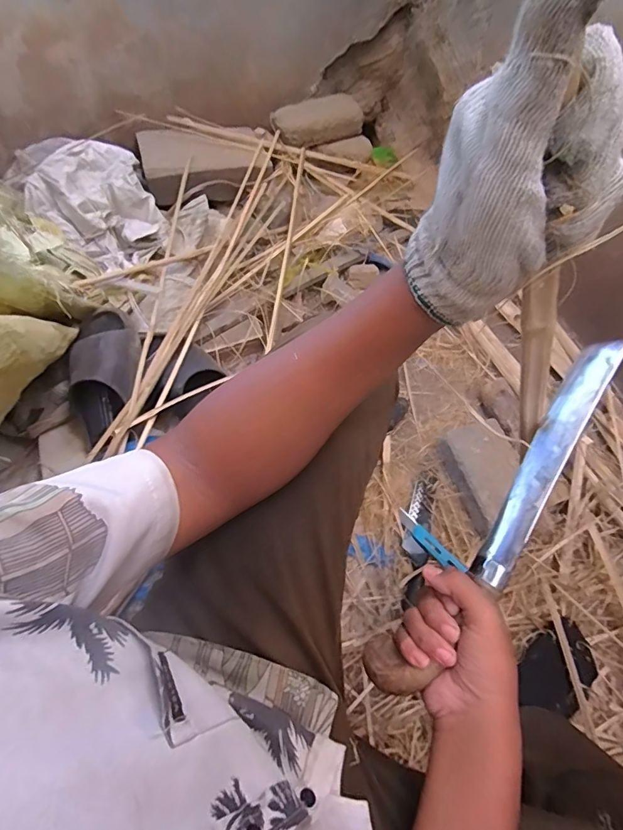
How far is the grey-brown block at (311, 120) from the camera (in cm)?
108.9
